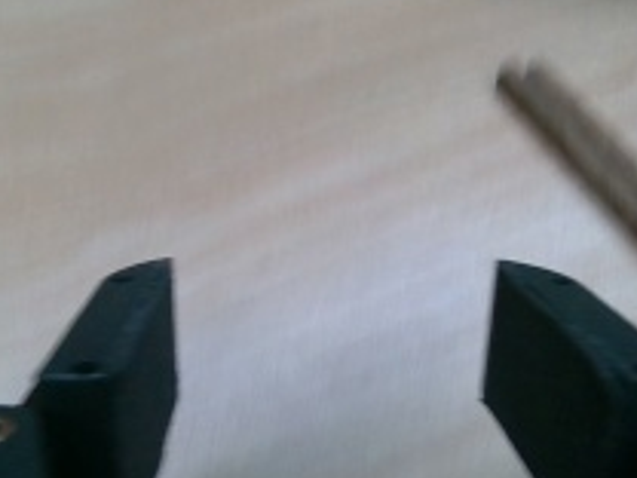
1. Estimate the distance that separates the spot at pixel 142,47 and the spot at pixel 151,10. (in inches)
0.7
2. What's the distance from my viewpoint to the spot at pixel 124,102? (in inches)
7.0
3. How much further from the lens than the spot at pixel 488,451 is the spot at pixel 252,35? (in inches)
2.7
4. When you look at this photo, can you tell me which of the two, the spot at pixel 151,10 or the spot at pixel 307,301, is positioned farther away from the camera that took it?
spot at pixel 151,10
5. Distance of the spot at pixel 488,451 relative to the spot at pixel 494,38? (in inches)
4.9
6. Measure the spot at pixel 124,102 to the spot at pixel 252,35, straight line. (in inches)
1.8
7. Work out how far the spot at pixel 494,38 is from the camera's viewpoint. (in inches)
7.9
